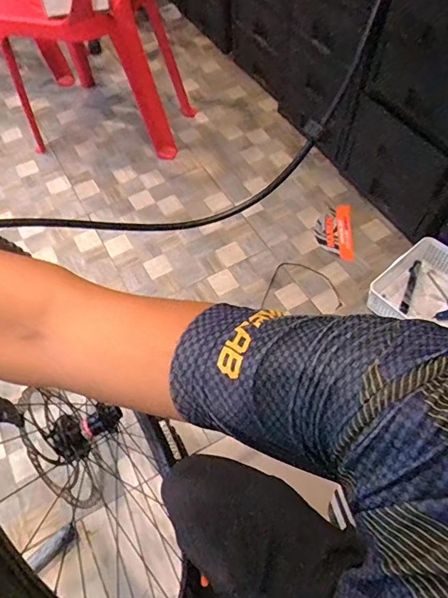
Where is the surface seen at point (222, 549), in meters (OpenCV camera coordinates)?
(-0.002, 0.361, 0.650)

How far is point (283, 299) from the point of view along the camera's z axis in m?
1.163

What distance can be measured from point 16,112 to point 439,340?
5.999 ft

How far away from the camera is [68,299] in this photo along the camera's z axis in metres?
0.281

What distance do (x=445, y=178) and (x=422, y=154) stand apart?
97mm

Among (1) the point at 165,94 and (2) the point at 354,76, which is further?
(1) the point at 165,94

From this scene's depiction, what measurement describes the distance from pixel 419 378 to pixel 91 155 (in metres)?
1.502

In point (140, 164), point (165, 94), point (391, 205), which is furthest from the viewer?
point (165, 94)

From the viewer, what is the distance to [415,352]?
0.237 meters

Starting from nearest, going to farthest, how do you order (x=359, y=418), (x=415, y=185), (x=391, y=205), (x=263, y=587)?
(x=359, y=418) < (x=263, y=587) < (x=415, y=185) < (x=391, y=205)

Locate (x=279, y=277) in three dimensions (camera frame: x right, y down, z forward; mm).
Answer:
(147, -57, 1200)

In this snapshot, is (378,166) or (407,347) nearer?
(407,347)

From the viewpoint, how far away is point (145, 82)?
1.310m

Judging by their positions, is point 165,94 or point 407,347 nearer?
point 407,347

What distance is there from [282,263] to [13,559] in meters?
0.961

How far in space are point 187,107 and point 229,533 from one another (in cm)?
139.6

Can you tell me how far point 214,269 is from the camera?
1237 millimetres

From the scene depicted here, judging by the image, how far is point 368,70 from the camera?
0.993 metres

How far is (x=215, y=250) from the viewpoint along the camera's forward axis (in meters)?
1.264

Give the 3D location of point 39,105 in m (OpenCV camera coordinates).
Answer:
(-0.706, -0.737, 1.722)

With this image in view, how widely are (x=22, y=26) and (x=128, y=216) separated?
557mm

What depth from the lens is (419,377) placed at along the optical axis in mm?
225

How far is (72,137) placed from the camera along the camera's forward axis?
1.583 m
